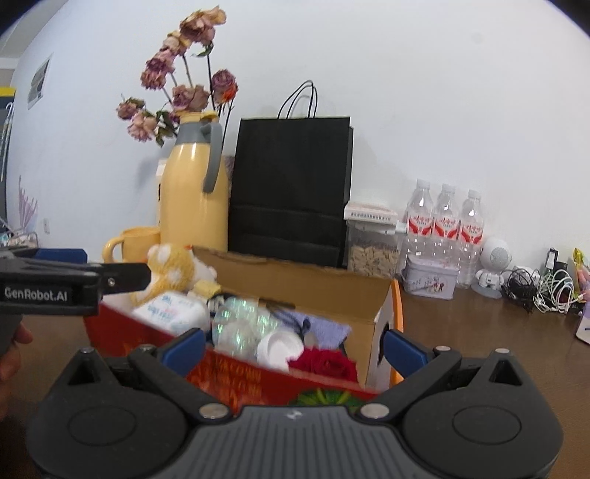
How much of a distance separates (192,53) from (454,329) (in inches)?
38.51

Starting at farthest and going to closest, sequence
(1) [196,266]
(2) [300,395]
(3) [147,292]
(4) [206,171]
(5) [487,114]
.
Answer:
(5) [487,114]
(4) [206,171]
(1) [196,266]
(3) [147,292]
(2) [300,395]

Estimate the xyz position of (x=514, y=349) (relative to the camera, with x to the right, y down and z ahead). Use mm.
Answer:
(327, 125, 299)

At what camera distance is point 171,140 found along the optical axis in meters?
0.720

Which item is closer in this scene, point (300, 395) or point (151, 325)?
point (300, 395)

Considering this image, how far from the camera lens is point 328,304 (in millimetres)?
388

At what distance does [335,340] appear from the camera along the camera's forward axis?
0.851ft

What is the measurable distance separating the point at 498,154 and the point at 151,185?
1.002m

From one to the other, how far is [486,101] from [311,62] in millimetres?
449

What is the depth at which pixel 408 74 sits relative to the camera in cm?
49.8

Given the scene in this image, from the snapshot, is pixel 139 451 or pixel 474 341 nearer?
pixel 139 451

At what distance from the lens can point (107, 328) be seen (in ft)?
0.727

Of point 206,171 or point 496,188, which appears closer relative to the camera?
point 206,171

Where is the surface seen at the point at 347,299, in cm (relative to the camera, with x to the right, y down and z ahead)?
(7.2, 4.7, 37.8)

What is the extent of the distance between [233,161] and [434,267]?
1.597ft

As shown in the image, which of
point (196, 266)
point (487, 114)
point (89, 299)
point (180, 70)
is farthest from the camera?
point (180, 70)

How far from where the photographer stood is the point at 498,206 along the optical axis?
0.517m

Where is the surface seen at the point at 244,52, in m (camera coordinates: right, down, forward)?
(-0.144, -0.597, 0.587)

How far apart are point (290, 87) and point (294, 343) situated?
2.079 feet

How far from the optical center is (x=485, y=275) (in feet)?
1.732

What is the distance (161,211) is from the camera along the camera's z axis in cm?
48.9

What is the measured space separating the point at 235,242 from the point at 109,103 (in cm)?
85.9

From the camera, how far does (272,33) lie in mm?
549
